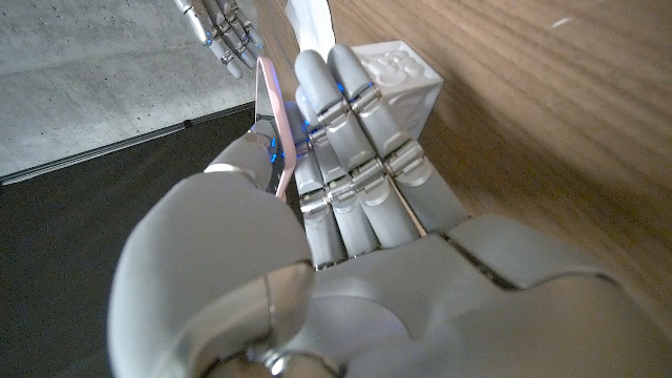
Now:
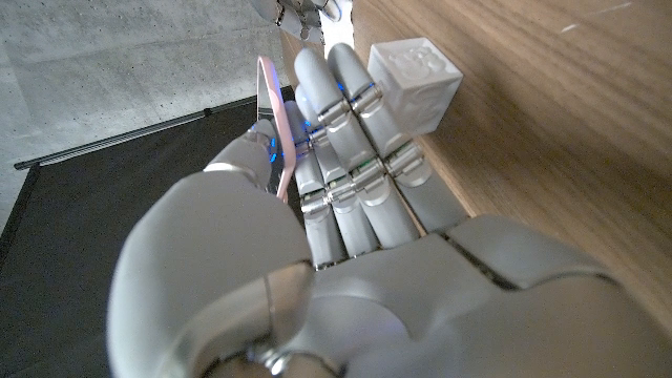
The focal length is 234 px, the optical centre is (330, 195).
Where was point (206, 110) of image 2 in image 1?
[186, 122]
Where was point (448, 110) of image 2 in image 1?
[430, 118]
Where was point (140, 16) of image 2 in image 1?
[112, 26]
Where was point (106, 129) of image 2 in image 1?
[78, 144]
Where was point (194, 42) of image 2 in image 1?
[172, 52]
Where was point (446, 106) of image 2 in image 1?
[427, 114]
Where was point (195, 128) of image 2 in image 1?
[175, 141]
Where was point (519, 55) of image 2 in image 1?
[504, 56]
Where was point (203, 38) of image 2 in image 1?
[181, 48]
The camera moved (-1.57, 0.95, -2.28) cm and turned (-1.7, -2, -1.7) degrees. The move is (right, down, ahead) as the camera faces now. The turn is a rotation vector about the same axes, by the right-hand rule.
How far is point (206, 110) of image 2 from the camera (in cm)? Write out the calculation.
Match in image 1: (186, 122)
Lens distortion: small, but non-square pixels can throw off triangulation
Depth by eye ≈ 85.5 cm
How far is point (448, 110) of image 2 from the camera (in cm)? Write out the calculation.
Match in image 1: (430, 118)
Lens distortion: small, but non-square pixels can throw off triangulation
Depth by eye ≈ 19.9 cm
